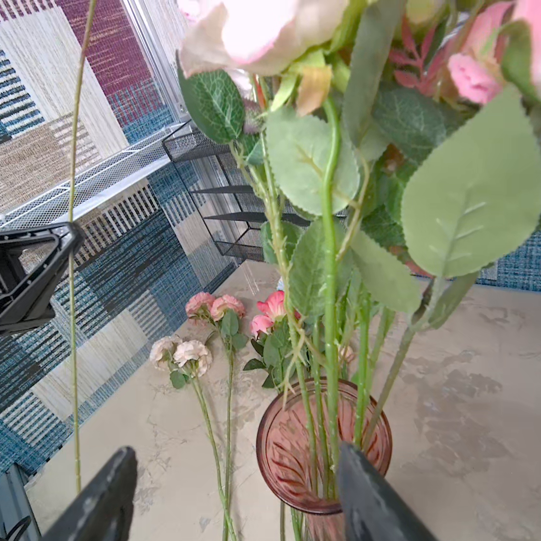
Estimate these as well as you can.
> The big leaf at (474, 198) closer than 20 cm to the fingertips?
yes
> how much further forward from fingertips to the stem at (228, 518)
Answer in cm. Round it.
About 19 cm.
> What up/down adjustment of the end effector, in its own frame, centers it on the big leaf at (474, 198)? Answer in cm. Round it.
It's 6 cm up in the gripper's frame.
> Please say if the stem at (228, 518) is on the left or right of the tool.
Left, that's it.
